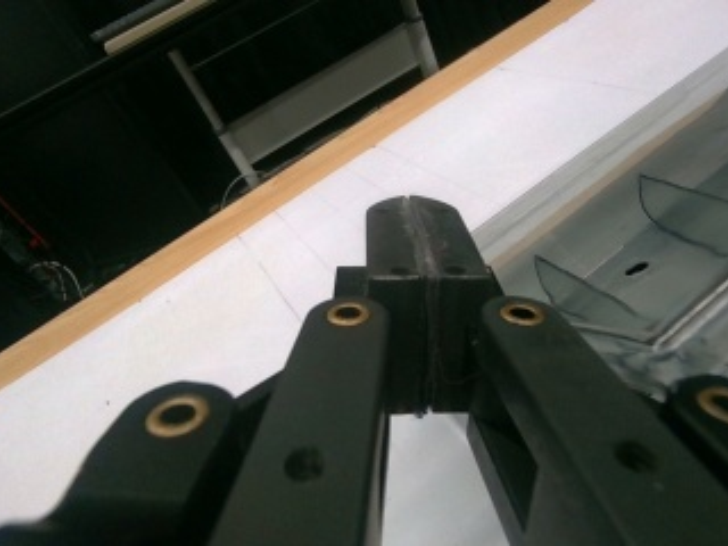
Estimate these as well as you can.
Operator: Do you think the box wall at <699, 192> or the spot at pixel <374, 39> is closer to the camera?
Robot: box wall at <699, 192>
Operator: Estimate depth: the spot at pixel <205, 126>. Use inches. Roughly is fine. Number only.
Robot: 59
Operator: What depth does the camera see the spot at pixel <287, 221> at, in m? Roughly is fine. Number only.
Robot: 0.34
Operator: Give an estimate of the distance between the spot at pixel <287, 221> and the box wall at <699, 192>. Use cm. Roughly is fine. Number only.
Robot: 24
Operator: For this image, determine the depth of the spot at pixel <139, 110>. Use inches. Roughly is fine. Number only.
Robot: 55
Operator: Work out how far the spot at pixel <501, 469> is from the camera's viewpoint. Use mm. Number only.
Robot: 76
